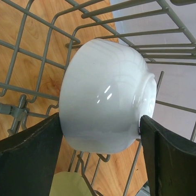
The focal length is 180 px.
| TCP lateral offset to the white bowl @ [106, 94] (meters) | 0.005 right |
